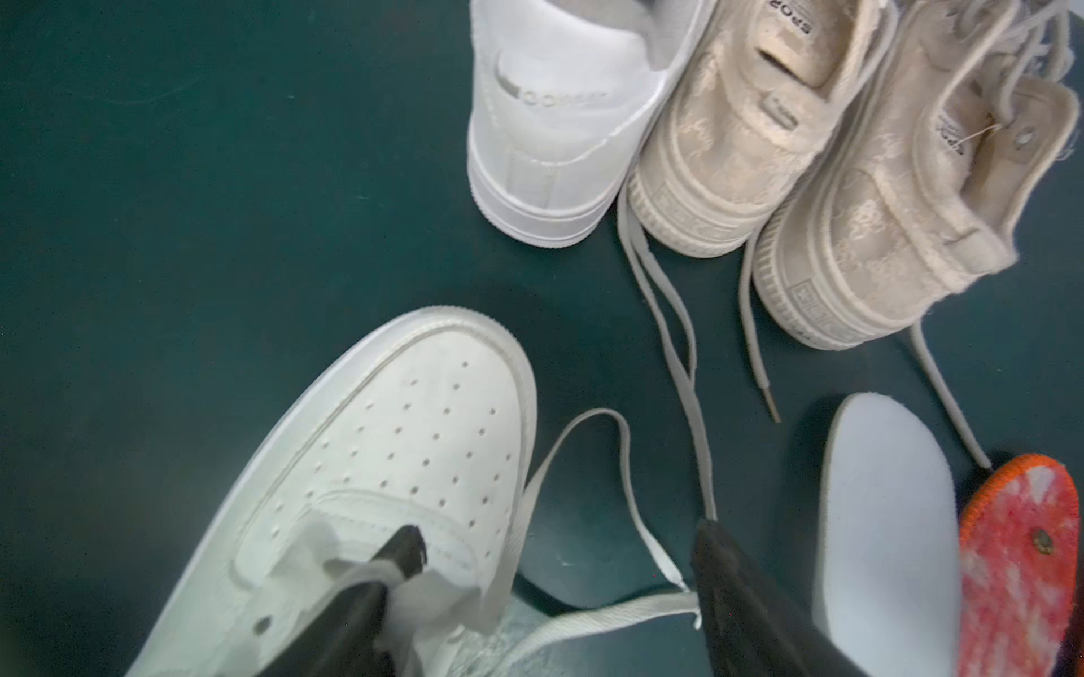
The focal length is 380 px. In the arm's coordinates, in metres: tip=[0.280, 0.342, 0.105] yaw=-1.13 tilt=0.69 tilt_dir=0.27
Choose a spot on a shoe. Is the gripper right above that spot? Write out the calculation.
Shoe: pixel (577, 64)
Where the gripper would land: (521, 490)
Offset right in the image ~ 0.004 m
Offset up in the image ~ 0.118 m
Image right, in the arm's axes = (cos(yaw), sin(yaw)) = (cos(-1.13), sin(-1.13)) = (0.427, -0.904)
Image up, in the arm's axes = (-sin(yaw), cos(yaw)) = (0.904, 0.427)
Move = offset right * image right + offset up * image up = 0.004 * (0.427, -0.904) + 0.118 * (0.904, 0.427) = (0.108, 0.047) m
New position = tip + move = (0.280, 0.342) + (0.108, 0.047) = (0.388, 0.389) m
Length of the move = sqrt(0.108**2 + 0.047**2) = 0.118 m
Lined up (within 0.02 m)? 0.118 >= 0.02, so no
